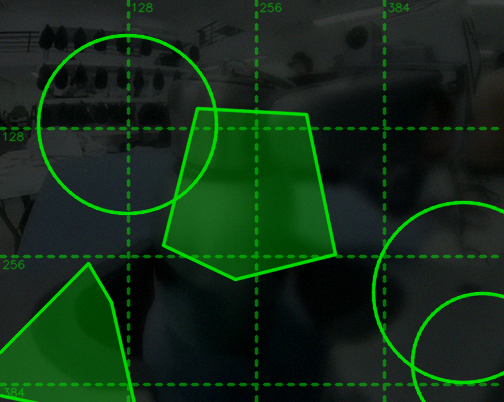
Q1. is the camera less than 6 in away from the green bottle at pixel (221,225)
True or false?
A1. true

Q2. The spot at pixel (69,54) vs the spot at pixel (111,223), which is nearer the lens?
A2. the spot at pixel (111,223)

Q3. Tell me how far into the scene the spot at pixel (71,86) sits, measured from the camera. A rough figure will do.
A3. ~53 in

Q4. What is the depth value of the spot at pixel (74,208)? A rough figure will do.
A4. ~9 in

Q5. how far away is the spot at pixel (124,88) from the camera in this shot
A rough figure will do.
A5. ~69 in

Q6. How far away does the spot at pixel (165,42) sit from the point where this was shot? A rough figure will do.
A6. ~72 in

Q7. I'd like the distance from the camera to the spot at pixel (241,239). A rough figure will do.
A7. ~3 in

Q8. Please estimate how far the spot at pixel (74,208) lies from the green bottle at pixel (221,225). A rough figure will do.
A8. ~10 in

